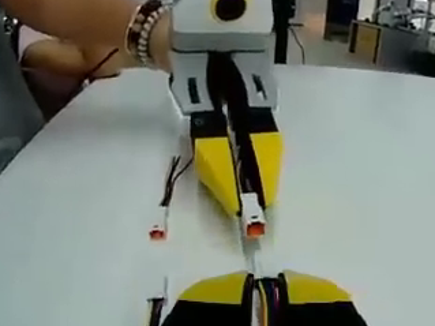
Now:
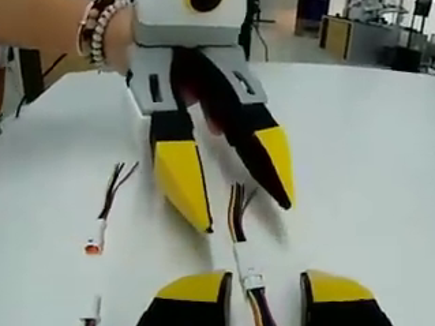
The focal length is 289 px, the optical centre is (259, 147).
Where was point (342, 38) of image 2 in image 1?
[372, 43]
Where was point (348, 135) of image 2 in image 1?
[387, 137]
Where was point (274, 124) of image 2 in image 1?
moved
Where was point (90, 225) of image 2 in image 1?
[153, 212]
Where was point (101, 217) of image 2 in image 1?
[163, 204]
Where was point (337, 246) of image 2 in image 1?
[383, 234]
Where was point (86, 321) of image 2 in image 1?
[154, 301]
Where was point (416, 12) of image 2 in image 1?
out of view
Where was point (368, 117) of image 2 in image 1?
[404, 121]
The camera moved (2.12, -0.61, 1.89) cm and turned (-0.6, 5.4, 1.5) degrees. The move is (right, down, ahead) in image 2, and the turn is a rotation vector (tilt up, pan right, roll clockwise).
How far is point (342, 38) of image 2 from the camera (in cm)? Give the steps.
Same point in image 1: (372, 43)
Lens distortion: too large to triangulate
Estimated depth ≈ 462.1 cm
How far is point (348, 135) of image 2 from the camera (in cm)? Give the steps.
Same point in image 1: (387, 137)
Lens distortion: too large to triangulate
Estimated depth ≈ 32.3 cm
